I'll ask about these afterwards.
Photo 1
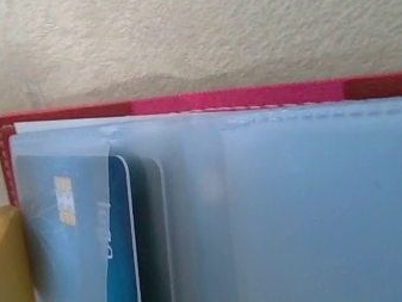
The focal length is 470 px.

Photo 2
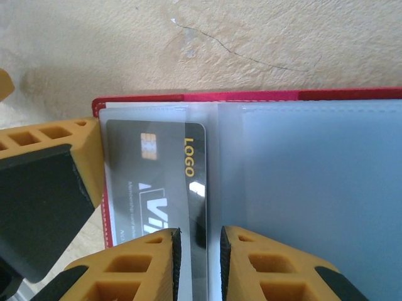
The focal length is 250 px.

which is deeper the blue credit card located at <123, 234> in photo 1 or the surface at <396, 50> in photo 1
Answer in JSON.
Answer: {"answer": "blue credit card located at <123, 234> in photo 1"}
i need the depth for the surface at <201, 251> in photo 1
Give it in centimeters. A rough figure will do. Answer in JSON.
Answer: {"answer_cm": 9}
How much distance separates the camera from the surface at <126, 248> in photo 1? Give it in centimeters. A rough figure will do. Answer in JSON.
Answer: {"answer_cm": 9}
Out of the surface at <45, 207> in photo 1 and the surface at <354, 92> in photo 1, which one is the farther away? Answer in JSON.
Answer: {"answer": "surface at <45, 207> in photo 1"}
